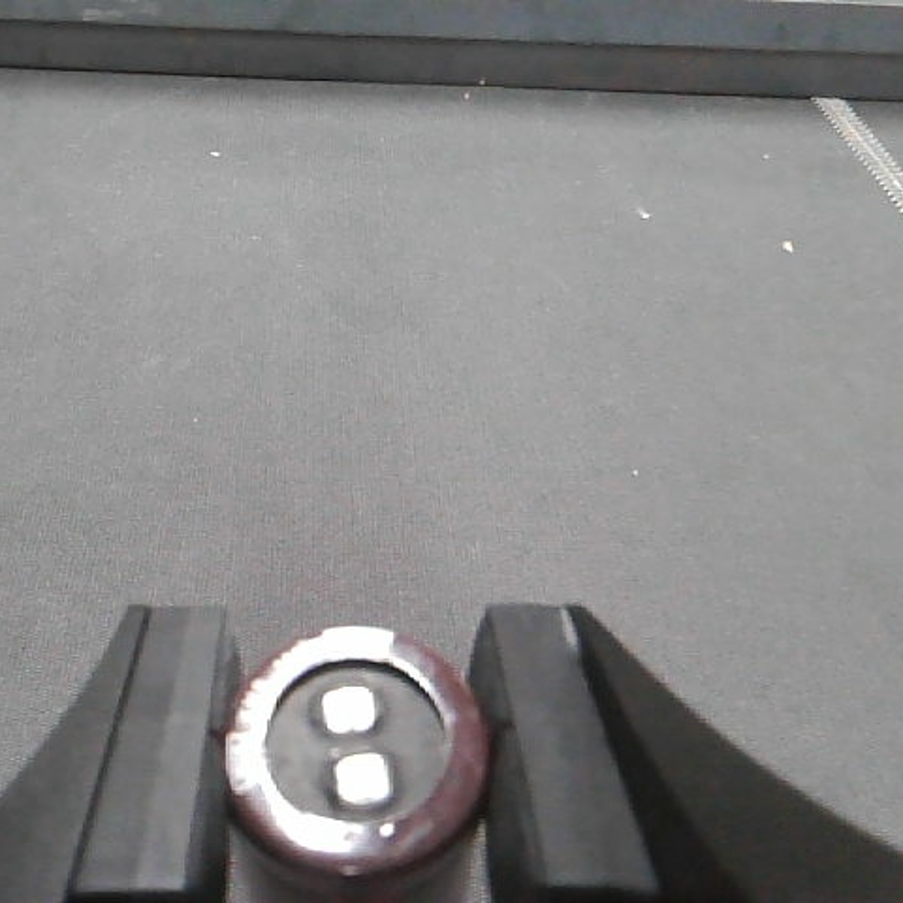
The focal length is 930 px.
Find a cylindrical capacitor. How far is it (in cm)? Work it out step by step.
Location: (356, 747)
Endpoints: (226, 764), (486, 764)
Span in pixels = 486 − 226 = 260 px
Real span ≈ 2.5 cm
Depth = focal length × real span / span in pixels = 930 × 2.5 / 260 = 8.9 cm
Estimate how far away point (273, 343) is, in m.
0.553
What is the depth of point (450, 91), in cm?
78.3
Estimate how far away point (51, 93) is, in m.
0.738
